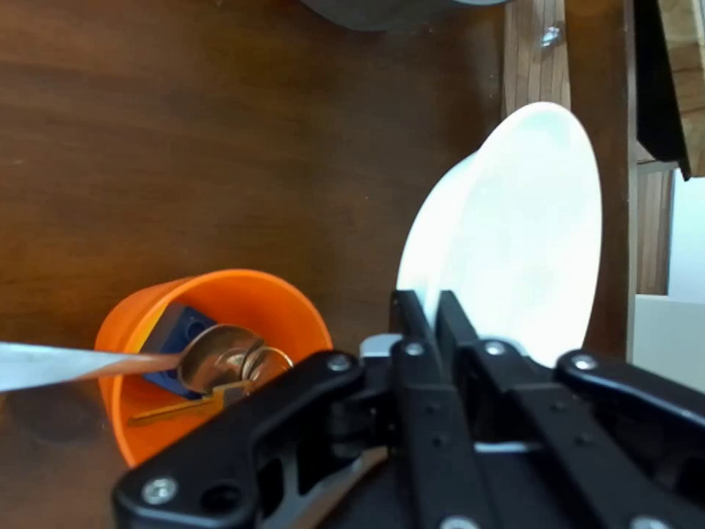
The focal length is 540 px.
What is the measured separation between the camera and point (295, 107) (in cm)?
28.7

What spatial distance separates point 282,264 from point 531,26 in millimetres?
258

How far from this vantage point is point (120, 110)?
0.236 meters

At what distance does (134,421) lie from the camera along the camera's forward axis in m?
0.191

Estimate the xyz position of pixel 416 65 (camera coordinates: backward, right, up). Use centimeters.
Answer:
(-33.5, 3.9, 12.2)

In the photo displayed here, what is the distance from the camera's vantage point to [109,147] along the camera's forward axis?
0.766 ft

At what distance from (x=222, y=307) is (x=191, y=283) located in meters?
0.033

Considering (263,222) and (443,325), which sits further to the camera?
(263,222)

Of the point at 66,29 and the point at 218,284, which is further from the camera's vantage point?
the point at 66,29

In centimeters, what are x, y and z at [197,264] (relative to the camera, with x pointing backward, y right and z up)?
(-25.8, -7.5, 0.0)

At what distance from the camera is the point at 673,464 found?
10.6 centimetres

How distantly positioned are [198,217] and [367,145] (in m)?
0.111

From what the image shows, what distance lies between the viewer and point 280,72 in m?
0.281

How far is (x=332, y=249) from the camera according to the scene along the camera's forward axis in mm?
303

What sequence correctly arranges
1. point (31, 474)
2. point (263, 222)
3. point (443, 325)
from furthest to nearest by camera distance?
point (263, 222)
point (31, 474)
point (443, 325)

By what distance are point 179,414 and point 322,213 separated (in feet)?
0.446

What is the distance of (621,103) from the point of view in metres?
0.378

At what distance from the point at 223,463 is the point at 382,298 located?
240mm

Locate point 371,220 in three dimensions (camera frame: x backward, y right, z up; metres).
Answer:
(-0.319, 0.011, 0.026)

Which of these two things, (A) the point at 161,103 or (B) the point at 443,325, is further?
(A) the point at 161,103

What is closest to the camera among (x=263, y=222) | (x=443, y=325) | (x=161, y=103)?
(x=443, y=325)

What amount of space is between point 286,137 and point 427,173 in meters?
0.101

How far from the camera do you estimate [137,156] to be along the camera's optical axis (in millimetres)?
241
